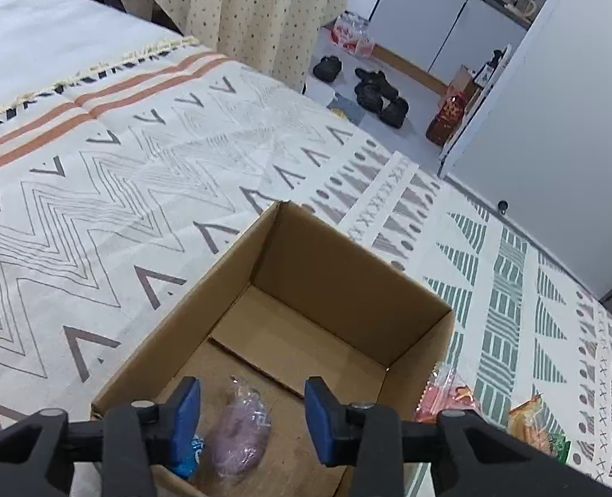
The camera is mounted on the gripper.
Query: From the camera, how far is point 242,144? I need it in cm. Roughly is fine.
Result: About 51 cm from the camera.
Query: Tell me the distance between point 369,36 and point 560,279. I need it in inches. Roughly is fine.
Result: Around 86 in.
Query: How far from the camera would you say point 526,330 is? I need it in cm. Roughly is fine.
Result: Around 48 cm.
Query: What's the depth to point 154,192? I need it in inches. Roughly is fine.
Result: Close to 15 in.
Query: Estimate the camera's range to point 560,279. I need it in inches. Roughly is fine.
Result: Roughly 24 in.
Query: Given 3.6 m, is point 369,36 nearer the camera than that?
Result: Yes
